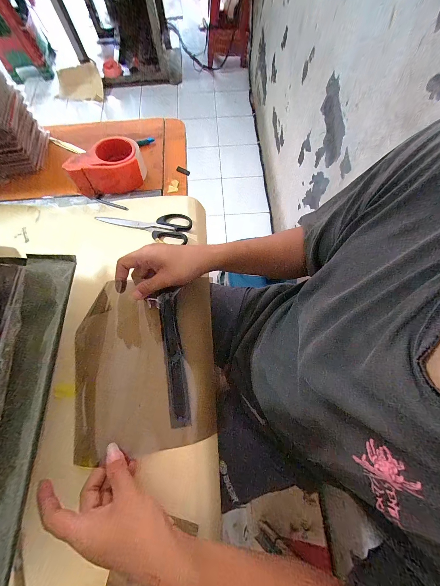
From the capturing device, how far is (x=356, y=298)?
0.23m

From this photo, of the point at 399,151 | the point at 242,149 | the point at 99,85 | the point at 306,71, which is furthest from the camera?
the point at 99,85

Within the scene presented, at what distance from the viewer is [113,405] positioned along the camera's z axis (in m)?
0.34

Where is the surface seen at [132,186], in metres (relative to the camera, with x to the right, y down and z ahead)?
(-0.182, -0.221, 0.455)

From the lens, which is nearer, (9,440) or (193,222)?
(9,440)

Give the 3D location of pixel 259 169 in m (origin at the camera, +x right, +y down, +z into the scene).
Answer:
(0.298, -0.922, 1.637)

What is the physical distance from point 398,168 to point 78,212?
1.727 feet

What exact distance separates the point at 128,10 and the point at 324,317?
2887mm

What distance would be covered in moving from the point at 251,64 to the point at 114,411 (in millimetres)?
2494

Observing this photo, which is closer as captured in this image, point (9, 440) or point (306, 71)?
point (9, 440)

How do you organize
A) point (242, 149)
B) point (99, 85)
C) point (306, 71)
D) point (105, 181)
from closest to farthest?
1. point (105, 181)
2. point (306, 71)
3. point (242, 149)
4. point (99, 85)

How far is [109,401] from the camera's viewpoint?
1.116ft

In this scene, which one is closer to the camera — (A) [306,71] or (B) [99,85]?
(A) [306,71]

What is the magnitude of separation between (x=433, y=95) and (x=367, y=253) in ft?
1.18

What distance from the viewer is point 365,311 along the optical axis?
0.703 feet

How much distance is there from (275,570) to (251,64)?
2.63 m

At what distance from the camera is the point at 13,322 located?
11.03 inches

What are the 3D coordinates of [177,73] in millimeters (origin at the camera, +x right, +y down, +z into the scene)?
(-382, -1962, 1958)

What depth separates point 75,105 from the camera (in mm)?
1958

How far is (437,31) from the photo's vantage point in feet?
1.11

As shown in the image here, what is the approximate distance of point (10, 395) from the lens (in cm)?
25.4

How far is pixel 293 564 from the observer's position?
0.28 metres

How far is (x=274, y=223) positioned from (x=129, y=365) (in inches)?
50.02
